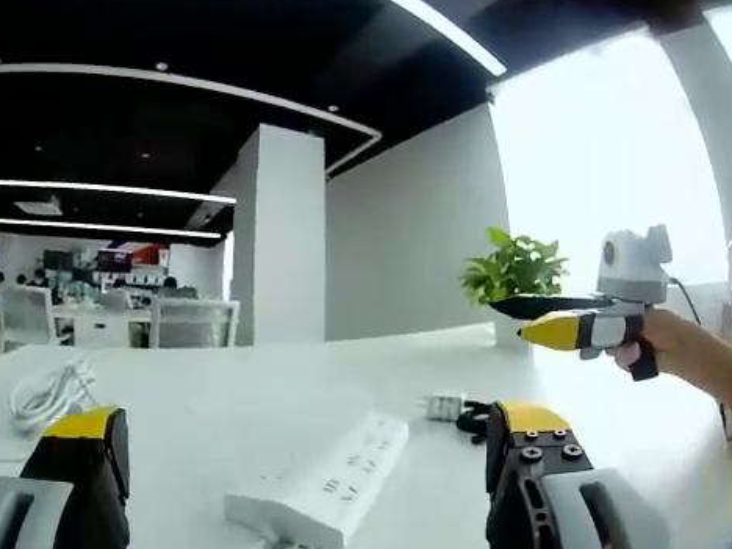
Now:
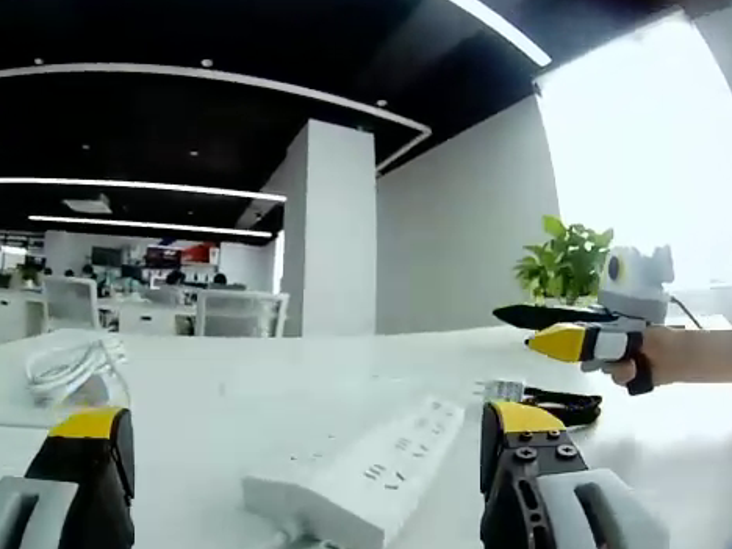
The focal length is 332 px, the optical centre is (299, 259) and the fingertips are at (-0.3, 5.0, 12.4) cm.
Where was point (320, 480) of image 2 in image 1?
[288, 494]
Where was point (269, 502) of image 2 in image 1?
[248, 515]
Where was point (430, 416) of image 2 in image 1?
[377, 433]
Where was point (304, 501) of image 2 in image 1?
[277, 512]
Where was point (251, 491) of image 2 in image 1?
[231, 507]
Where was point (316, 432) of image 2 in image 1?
[280, 449]
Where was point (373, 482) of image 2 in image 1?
[330, 494]
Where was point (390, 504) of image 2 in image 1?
[346, 512]
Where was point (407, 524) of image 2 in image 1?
[361, 528]
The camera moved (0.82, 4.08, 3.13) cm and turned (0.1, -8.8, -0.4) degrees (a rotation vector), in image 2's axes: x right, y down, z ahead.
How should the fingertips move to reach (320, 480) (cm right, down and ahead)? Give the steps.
Match in image 1: (288, 494)
Lens distortion: too large to triangulate
Depth by eye ≈ 14.8 cm
Right of the camera ≈ 1.1 cm
Down from the camera ≈ 11.7 cm
Offset = (right, down, depth) - fingertips = (1.1, 11.7, 14.8) - (-0.3, 5.0, 12.4) = (1.4, 6.7, 2.4) cm
Would closing now pinch that exact spot? no
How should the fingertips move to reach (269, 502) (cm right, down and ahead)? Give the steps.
Match in image 1: (248, 515)
Lens distortion: too large to triangulate
Depth by eye ≈ 14.8 cm
Right of the camera ≈ -1.7 cm
Down from the camera ≈ 13.5 cm
Offset = (right, down, depth) - fingertips = (-1.7, 13.5, 14.8) - (-0.3, 5.0, 12.4) = (-1.4, 8.5, 2.4) cm
Would closing now pinch that exact spot? no
